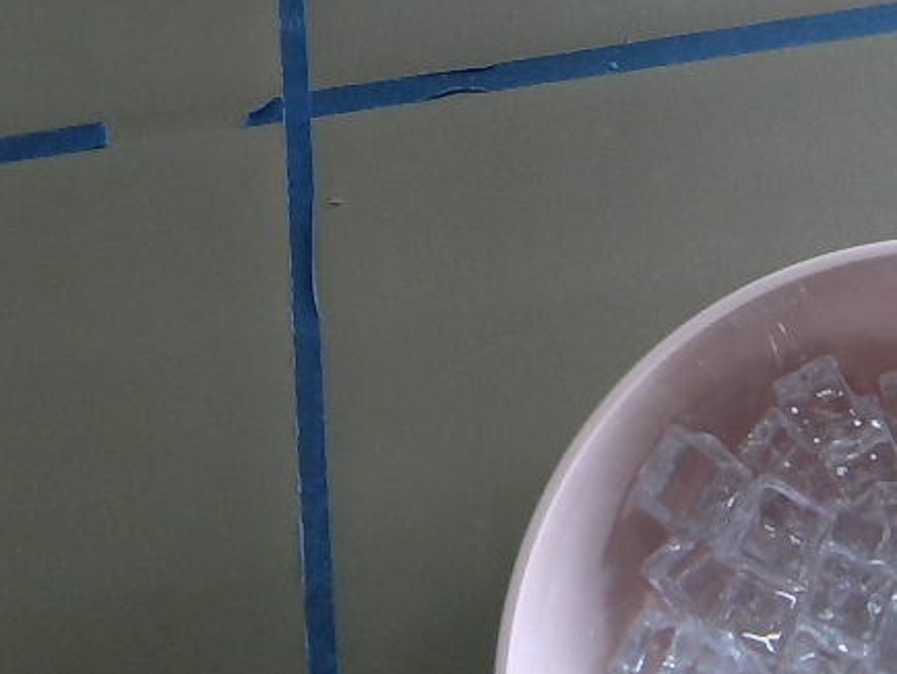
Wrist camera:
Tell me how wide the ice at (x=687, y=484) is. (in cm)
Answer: 2.5 centimeters.
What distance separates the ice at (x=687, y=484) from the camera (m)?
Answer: 0.263 meters.
